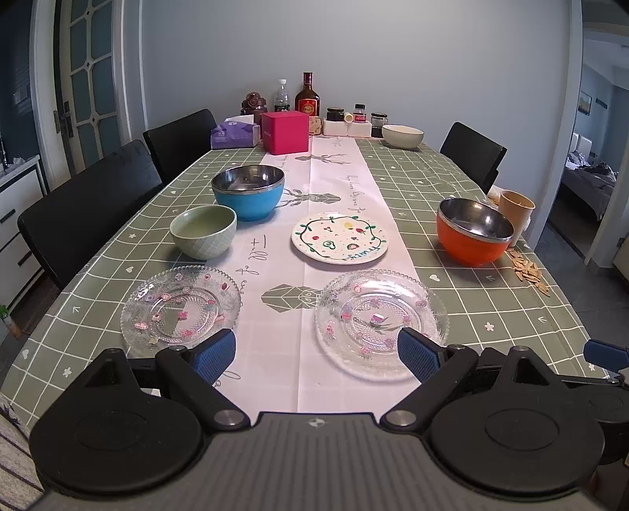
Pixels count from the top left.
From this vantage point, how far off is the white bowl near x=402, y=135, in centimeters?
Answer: 87.7
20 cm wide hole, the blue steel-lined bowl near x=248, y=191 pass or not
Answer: Yep
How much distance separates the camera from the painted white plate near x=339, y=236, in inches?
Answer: 17.7
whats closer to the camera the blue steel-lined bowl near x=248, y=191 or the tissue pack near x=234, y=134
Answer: blue steel-lined bowl
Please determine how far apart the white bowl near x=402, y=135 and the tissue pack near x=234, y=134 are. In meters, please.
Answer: 0.552
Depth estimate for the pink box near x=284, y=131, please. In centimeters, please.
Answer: 79.3
